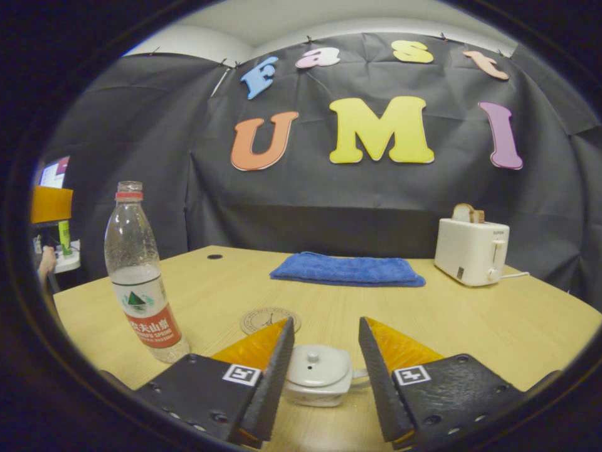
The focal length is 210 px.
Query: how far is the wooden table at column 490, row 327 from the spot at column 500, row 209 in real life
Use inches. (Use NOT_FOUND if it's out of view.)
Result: 20.4
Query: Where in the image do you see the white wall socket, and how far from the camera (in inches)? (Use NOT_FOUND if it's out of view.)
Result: NOT_FOUND
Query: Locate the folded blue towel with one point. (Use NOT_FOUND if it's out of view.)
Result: column 347, row 270
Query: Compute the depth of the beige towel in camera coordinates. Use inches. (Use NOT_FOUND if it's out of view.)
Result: NOT_FOUND
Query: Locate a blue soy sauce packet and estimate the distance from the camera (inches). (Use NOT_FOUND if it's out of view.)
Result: NOT_FOUND
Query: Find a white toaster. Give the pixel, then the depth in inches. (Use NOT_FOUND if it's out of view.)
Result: column 471, row 252, 13.7 inches
